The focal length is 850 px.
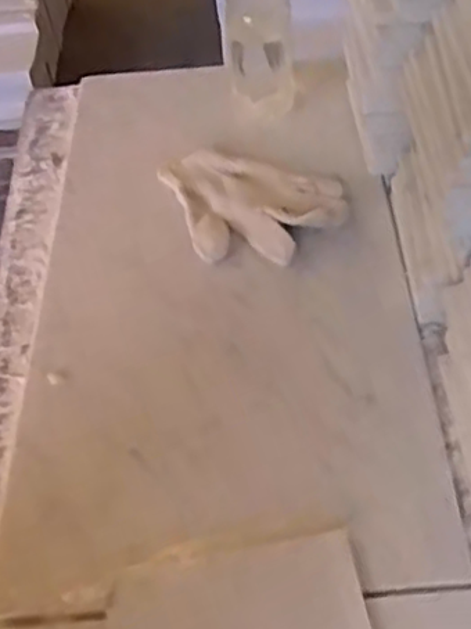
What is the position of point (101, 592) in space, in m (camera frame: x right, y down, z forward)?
(-0.082, 0.170, 0.538)

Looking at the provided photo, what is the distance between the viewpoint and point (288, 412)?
62.1 cm

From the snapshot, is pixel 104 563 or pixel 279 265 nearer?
pixel 104 563

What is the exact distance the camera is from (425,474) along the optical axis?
1.894 feet

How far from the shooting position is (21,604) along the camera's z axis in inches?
21.35

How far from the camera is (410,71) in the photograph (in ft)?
2.186

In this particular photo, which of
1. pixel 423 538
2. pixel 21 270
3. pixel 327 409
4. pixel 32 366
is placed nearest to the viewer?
pixel 423 538

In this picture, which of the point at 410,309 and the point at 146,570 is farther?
the point at 410,309

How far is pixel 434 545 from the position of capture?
542 mm

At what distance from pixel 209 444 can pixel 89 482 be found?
88 millimetres

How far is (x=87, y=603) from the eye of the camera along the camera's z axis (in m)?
0.535

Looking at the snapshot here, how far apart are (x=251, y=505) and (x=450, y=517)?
0.431 ft

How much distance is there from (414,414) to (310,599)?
0.527 feet

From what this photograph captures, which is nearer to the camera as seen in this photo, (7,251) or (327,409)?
(327,409)

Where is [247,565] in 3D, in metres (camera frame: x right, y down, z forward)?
(0.008, 0.157, 0.540)

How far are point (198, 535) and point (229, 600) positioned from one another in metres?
0.052

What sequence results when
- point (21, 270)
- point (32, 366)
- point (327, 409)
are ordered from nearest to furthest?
1. point (327, 409)
2. point (32, 366)
3. point (21, 270)

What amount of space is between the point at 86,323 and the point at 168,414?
118mm

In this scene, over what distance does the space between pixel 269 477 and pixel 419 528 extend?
105 mm

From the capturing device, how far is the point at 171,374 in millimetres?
663

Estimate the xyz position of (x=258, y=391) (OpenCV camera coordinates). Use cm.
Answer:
(1.8, 5.7, 64.2)

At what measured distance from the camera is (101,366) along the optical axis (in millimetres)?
672

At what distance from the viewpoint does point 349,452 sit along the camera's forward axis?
1.938 ft
